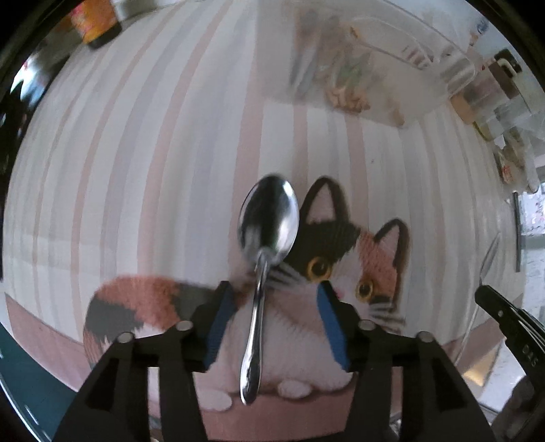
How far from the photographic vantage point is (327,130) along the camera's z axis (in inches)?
5.47

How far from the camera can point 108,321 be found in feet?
0.352

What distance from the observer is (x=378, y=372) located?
5.0cm

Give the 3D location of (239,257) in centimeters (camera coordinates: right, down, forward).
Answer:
(-2.2, 1.6, 12.3)

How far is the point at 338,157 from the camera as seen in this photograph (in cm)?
13.7

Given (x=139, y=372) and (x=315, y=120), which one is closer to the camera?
(x=139, y=372)

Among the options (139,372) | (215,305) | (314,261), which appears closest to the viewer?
(139,372)

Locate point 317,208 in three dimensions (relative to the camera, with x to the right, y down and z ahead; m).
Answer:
(0.028, -0.015, 0.131)

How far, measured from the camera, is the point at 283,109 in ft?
0.447

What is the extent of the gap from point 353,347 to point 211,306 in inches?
2.59

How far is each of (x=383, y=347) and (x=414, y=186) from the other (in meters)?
0.143

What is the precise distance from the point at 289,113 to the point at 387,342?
0.508 ft

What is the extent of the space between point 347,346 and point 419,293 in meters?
0.118

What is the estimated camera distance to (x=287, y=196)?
0.122m

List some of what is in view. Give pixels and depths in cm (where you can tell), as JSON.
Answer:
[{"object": "orange-labelled bottle", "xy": [95, 20]}, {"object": "steel spoon", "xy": [266, 248], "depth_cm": 11.9}]

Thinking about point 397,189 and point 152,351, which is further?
point 397,189

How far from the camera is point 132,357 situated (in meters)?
0.052

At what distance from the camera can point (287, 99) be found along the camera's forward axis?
0.448 feet
